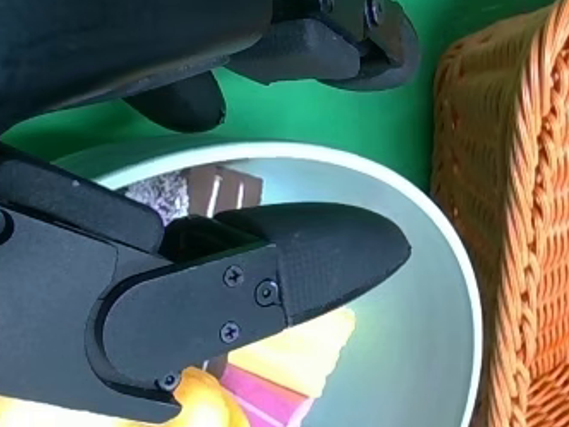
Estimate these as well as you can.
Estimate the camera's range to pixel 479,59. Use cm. Pixel 479,59 sits about 27.0 centimeters away.
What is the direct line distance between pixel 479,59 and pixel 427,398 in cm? Best guess: 13.6 centimeters.
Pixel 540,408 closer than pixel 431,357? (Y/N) N
